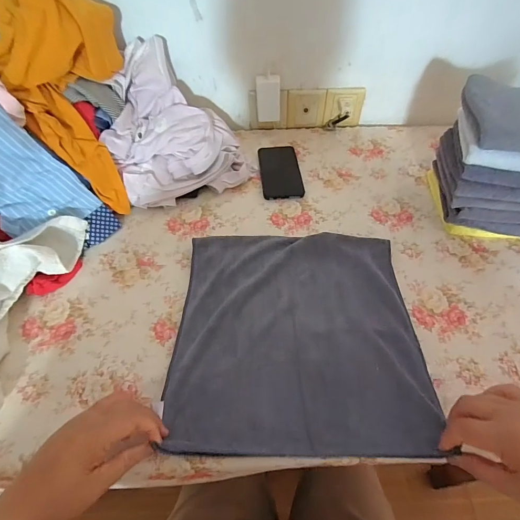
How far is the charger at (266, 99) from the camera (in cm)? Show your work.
Edge pixels: (268, 74), (268, 123)
Real span ≈ 10.6 cm
Span in the image = 123 - 74 = 49 px
Focal length ≈ 330 px
Depth = focal length × real span / span in the image = 330 × 10.6 / 49 = 71.4 cm
